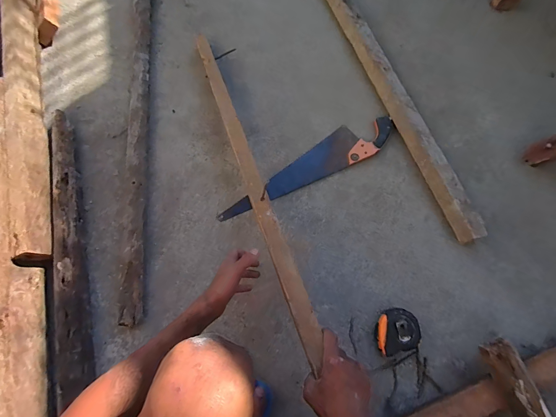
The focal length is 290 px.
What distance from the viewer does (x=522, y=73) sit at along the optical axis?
2.806 ft

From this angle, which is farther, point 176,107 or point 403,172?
point 176,107

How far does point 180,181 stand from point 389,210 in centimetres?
51.4

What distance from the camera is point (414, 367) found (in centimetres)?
58.5

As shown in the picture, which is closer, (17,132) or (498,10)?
(17,132)

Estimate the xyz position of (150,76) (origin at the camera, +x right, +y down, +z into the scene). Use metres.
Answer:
(-0.368, -0.381, 0.843)

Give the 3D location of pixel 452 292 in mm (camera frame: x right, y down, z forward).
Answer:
(378, 181, 631)

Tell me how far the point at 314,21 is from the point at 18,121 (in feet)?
2.761

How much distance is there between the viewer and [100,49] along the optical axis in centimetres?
88.2

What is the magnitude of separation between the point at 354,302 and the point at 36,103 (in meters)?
0.917

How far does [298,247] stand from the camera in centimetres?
66.6

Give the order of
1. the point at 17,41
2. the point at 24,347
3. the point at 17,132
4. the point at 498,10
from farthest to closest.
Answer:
the point at 498,10, the point at 17,41, the point at 17,132, the point at 24,347

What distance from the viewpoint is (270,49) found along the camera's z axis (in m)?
0.885

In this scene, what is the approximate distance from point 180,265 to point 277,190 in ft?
0.919

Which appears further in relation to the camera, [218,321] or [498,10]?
[498,10]

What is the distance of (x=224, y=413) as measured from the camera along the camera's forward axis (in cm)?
23.5

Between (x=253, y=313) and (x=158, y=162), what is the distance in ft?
1.448

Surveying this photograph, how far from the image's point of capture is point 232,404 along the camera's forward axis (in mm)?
240

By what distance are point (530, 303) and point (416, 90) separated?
0.587 m

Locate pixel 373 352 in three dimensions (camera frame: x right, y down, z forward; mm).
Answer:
(193, 292, 592)

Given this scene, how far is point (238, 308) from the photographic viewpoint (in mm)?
621

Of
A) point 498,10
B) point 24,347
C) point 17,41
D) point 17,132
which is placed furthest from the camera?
point 498,10

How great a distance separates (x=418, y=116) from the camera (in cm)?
74.1
